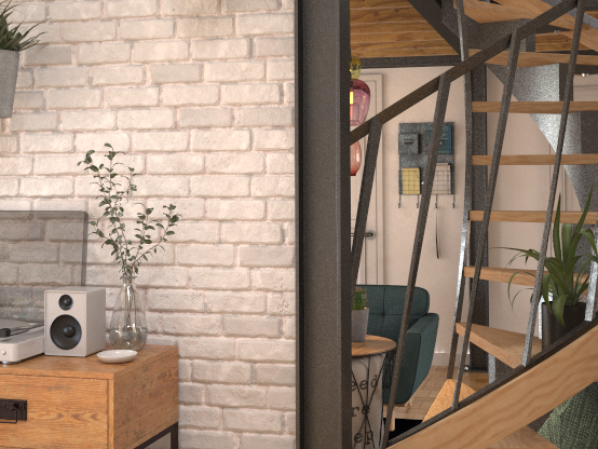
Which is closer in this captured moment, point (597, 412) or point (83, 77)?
point (83, 77)

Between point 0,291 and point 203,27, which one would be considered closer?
point 203,27

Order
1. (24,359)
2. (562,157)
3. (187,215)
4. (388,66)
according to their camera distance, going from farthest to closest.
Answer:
(388,66), (562,157), (187,215), (24,359)

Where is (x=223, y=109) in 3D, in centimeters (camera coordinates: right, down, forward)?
(-23, -36, 295)

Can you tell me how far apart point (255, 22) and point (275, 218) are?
23.9 inches

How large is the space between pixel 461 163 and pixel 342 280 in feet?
15.8

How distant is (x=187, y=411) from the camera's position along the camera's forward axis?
119 inches

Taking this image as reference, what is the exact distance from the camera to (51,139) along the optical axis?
3.12m

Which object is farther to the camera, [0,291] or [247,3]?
[0,291]

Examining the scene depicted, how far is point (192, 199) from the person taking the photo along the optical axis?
300 centimetres

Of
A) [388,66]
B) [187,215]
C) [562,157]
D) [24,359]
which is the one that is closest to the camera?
[24,359]

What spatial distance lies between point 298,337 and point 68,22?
1.27m

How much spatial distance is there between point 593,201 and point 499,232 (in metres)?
3.63

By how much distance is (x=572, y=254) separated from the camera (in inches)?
124

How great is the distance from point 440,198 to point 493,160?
15.1 feet

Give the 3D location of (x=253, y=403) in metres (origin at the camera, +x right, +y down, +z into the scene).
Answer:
(-0.14, 0.54, 2.97)

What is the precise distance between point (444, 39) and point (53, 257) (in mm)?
3737

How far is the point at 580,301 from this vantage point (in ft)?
11.6

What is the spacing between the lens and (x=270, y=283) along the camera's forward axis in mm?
2938

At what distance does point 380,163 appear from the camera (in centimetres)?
760

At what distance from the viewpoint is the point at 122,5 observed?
3.03 metres

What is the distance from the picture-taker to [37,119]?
3.14 m

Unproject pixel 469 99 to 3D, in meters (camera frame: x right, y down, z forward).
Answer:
(0.72, -0.52, 3.98)
